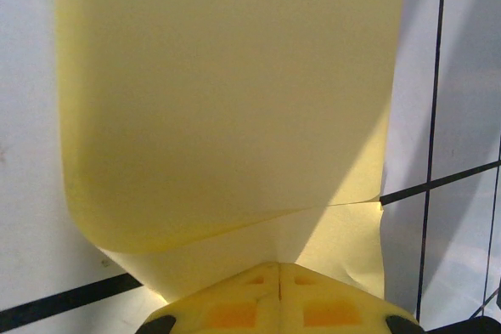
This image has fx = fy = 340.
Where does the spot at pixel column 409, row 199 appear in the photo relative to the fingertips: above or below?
Above
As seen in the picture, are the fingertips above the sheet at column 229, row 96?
No
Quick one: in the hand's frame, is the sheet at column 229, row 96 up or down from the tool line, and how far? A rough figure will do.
Up: 5 cm
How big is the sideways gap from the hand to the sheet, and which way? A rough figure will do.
Left: 1 cm
